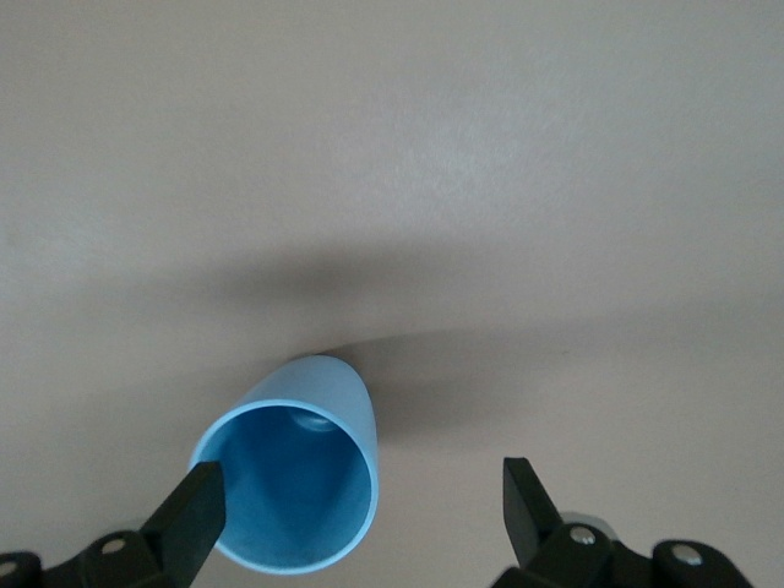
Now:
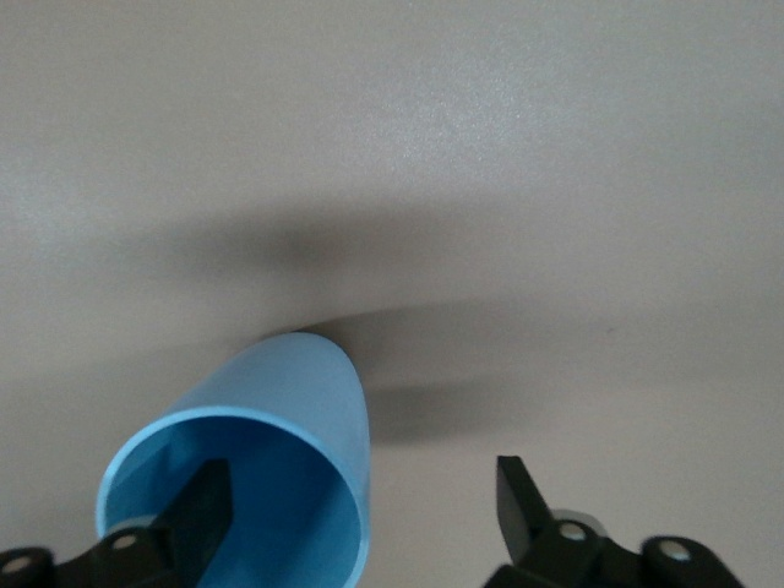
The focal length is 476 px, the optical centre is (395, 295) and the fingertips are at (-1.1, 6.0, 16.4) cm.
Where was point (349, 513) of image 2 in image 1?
[364, 486]
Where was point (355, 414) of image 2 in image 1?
[367, 414]
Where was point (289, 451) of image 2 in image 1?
[318, 438]
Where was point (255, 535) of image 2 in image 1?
[288, 509]
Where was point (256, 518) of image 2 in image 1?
[292, 495]
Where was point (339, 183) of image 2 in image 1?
[353, 231]
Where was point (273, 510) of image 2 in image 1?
[304, 489]
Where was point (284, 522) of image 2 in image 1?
[313, 497]
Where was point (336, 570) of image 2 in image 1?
[346, 532]
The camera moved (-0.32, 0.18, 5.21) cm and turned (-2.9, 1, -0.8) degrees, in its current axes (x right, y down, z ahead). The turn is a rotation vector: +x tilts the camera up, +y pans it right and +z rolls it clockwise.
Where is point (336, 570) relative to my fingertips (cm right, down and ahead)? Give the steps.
Match in image 1: (346, 532)
Lens distortion: small
With the camera's turn undone = (346, 532) rotated by (2.9, -1, 0.8) degrees = (336, 502)
Parallax in y = 502 - 570 = -68 px
Pixels from centre = 502 - 295 = 207 px
Depth = (focal length * move down - pixels from centre * move ahead) / parallax = (476 * 0.18 - 207 * 5.21) / (-68) = (85.68 - 1078.47) / (-68) = -992.79 / (-68) = 14.6 cm
Right of the camera = (x - centre x) * depth / focal length = (336 - 395) * 14.6 / 476 = -1.8 cm
Down from the camera = (y - centre y) * depth / focal length = (570 - 295) * 14.6 / 476 = 8.4 cm
Offset = (right, down, depth) - fingertips = (-1.8, 8.4, 14.6) - (-1.1, 6.0, 16.4) = (-0.7, 2.4, -1.8) cm
Would the fingertips close on that exact spot? no
